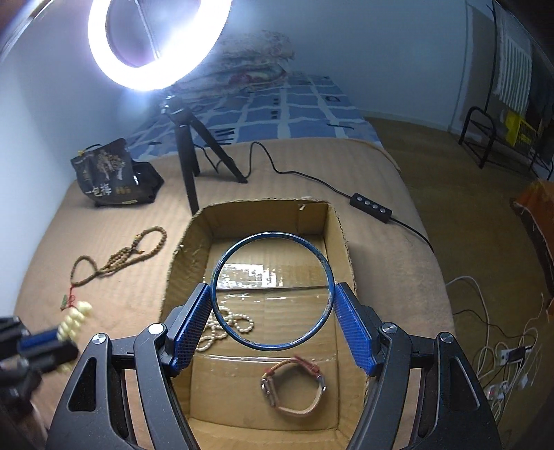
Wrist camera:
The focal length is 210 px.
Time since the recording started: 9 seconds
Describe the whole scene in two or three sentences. A robot's two-jaw gripper holds a blue ring-shaped item over an open cardboard box that contains a beaded strand and a strapped item like a watch. The box sits on a tan-covered surface along with a brown beaded strand, a dark bag and a lit ring light on a black tripod. Behind it is a blue patterned cover with folded fabric stacked on top, and white cables lie on the floor to the right.
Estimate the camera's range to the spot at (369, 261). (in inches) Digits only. 10.0
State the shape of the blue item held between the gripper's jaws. A round ring.
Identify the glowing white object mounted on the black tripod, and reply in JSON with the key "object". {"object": "ring light"}
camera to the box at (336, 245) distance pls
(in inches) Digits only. 8.8
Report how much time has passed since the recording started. 9 seconds have passed since the recording started.
